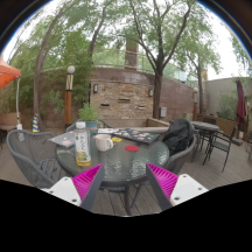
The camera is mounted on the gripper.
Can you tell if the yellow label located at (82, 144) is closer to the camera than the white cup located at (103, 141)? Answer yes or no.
Yes
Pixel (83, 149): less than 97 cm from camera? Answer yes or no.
Yes
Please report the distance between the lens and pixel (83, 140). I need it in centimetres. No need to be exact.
~39 cm
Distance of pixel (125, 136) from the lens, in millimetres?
~818 mm
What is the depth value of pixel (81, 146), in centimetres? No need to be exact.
~40 cm
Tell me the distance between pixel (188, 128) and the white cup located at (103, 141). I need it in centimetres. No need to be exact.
~68 cm
